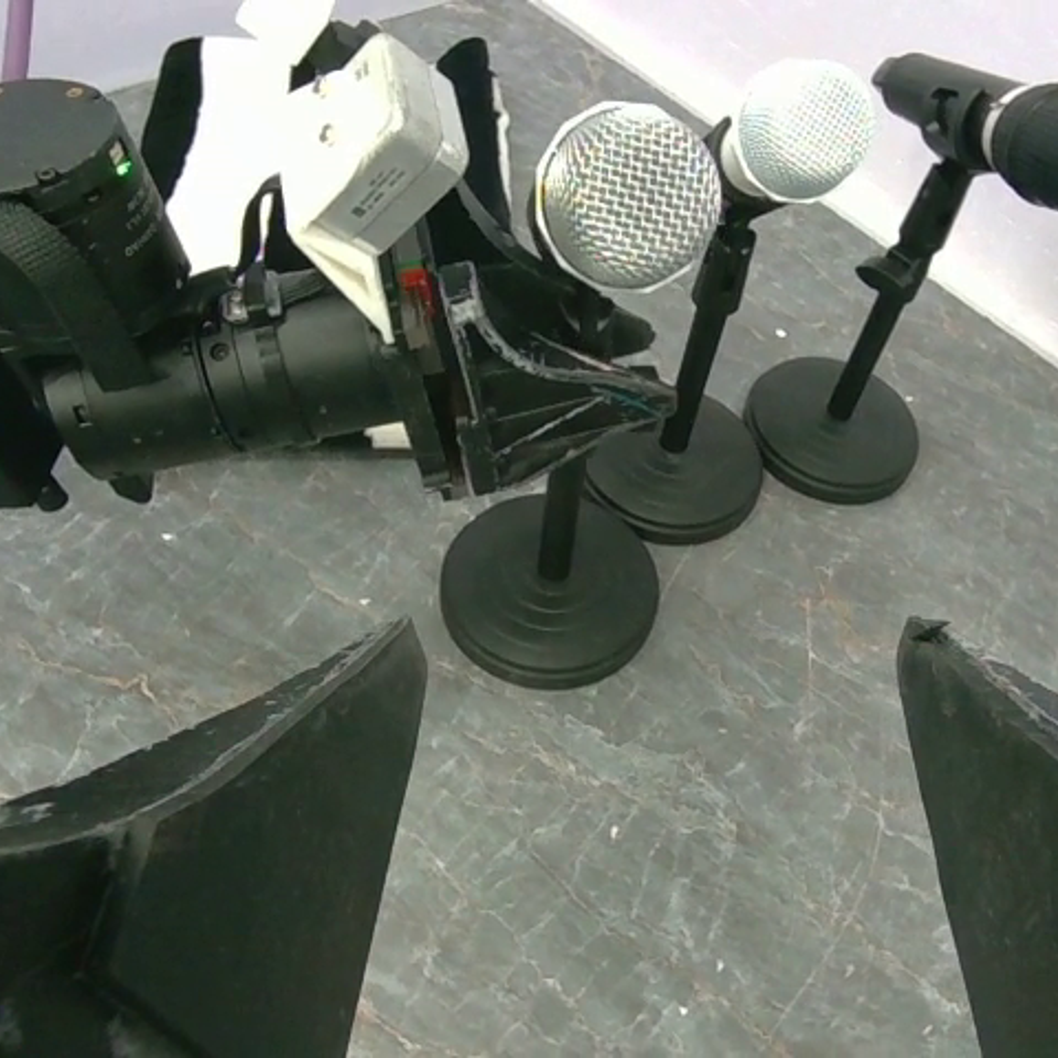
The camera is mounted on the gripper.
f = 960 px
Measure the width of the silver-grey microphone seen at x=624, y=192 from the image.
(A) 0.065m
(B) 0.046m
(B) 0.046m
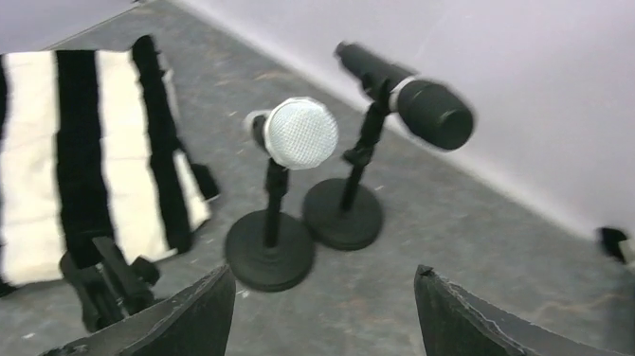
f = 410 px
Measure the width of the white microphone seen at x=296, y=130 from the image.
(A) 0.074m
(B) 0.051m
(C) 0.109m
(B) 0.051m
